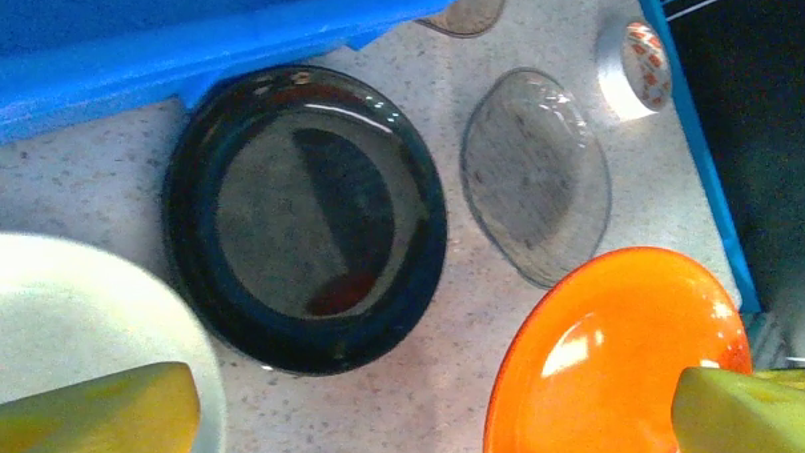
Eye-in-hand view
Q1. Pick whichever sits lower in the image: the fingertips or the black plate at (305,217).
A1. The fingertips are lower in the image.

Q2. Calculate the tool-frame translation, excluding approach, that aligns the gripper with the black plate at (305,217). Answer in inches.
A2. It's 2.5 inches left and 2.0 inches down.

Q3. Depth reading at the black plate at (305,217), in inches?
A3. The camera is 10.2 inches from the black plate.

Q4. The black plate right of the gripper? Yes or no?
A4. No

